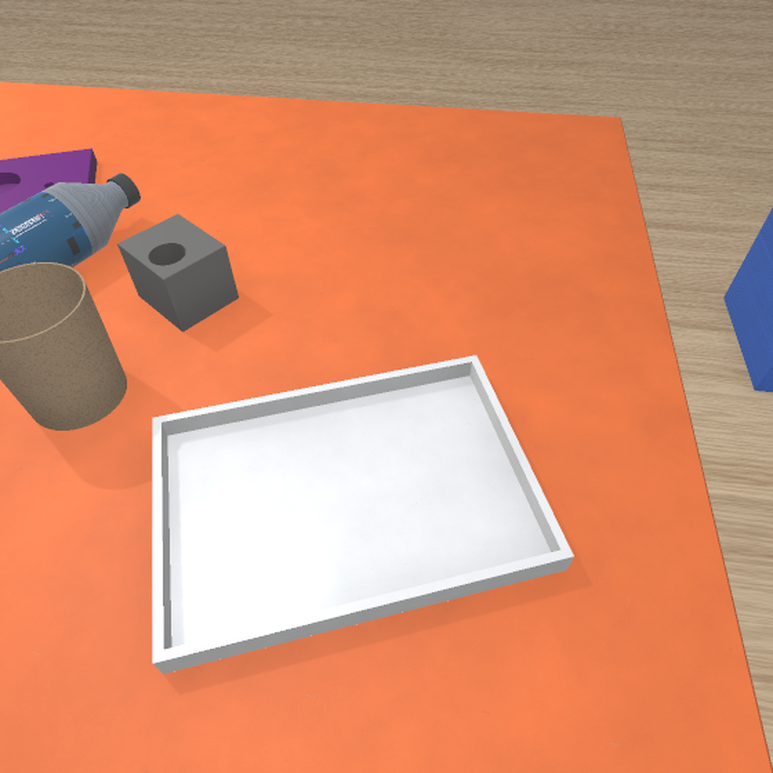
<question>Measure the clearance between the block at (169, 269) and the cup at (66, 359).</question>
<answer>Around 5.4 cm</answer>
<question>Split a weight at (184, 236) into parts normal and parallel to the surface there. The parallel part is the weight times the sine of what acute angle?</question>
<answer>Around 1 deg</answer>
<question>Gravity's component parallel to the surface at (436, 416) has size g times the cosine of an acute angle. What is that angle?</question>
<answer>Around 90 deg</answer>
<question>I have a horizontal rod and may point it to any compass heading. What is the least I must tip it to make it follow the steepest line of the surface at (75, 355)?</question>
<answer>Around 88 deg</answer>
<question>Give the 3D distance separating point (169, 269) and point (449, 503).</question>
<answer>Around 27.5 cm</answer>
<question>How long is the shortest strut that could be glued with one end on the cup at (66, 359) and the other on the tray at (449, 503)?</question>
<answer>Around 4.5 cm</answer>
